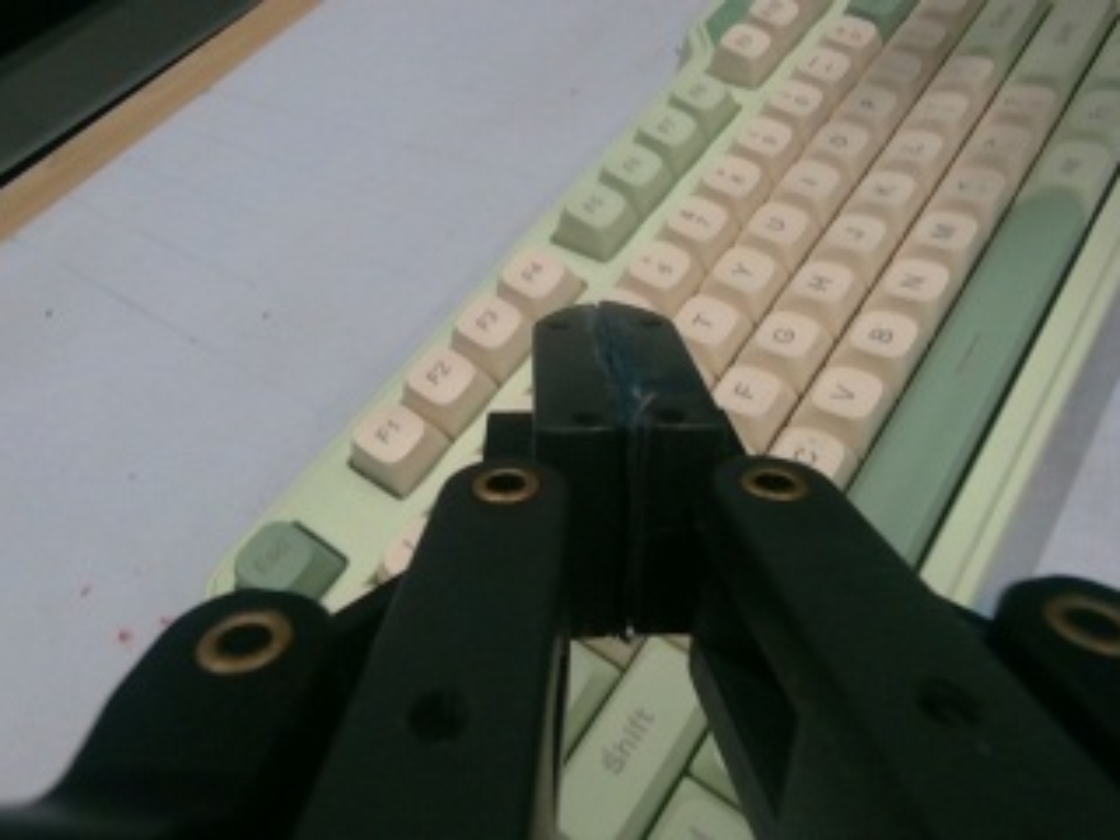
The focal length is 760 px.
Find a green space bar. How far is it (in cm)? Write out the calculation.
Location: (904, 488)
Edges: (933, 348), (1007, 386)
Span in the image = sqrt((1007 - 933)^2 + (386 - 348)^2) = 83 px
True span ≈ 1.7 cm
Depth = focal length * true span / span in the image = 760 * 1.7 / 83 = 15.6 cm
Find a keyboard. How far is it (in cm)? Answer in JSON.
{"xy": [869, 201], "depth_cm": 19.9}
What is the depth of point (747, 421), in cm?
16.8
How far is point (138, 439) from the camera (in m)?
0.25
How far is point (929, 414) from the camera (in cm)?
16.1
